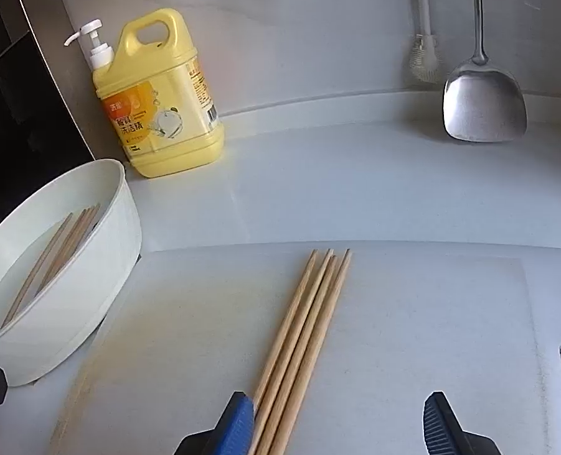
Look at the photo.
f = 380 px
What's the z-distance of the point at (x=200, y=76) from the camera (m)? 0.449 meters, roughly.
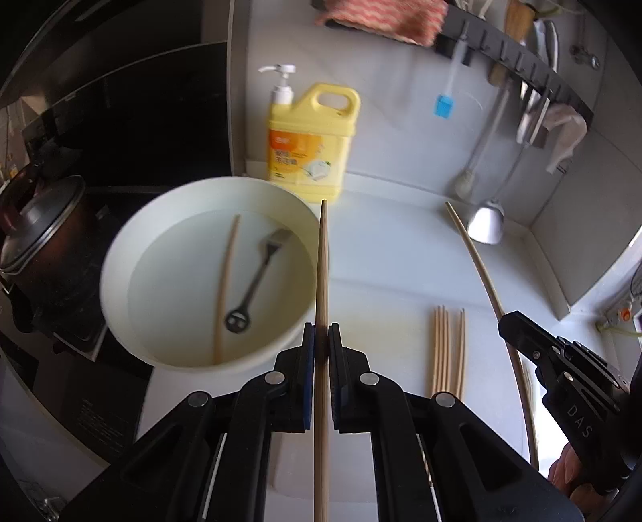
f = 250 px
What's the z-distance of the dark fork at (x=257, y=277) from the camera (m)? 0.301 meters, roughly.
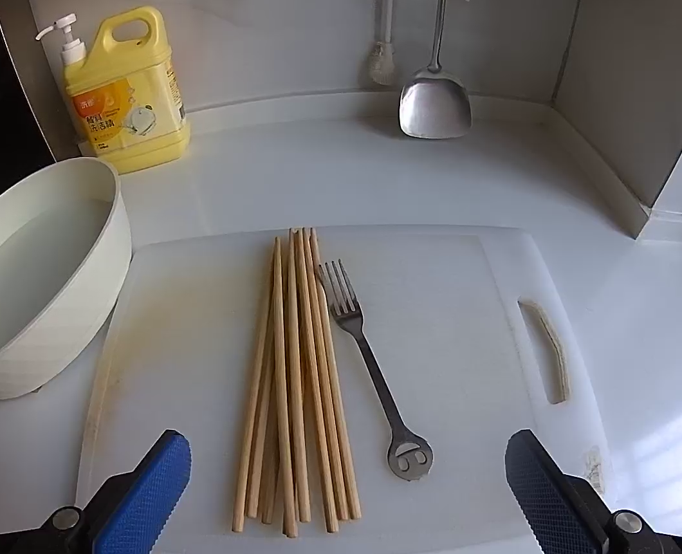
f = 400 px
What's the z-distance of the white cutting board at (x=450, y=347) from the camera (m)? 0.282 meters, roughly.
